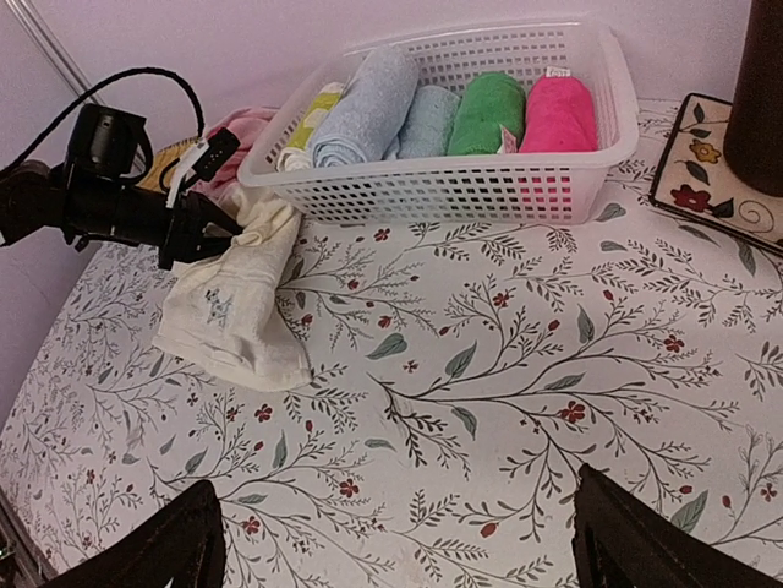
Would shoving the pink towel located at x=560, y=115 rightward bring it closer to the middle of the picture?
no
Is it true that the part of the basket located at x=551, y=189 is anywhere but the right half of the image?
no
